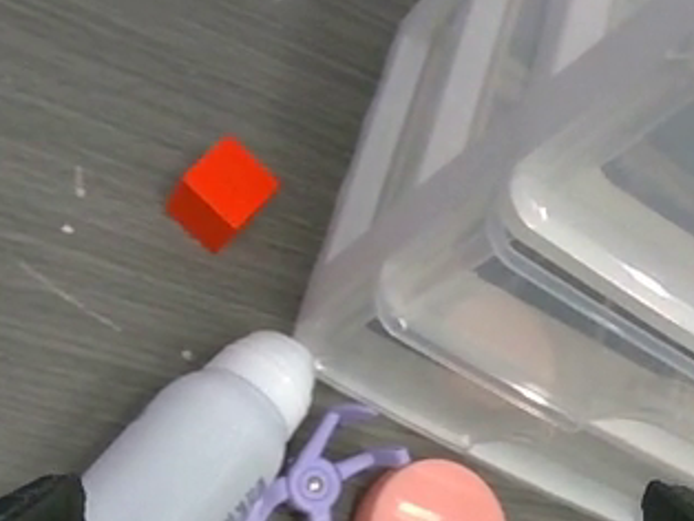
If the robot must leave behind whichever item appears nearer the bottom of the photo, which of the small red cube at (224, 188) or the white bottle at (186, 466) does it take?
the small red cube
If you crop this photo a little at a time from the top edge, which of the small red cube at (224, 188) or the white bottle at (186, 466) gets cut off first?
the small red cube
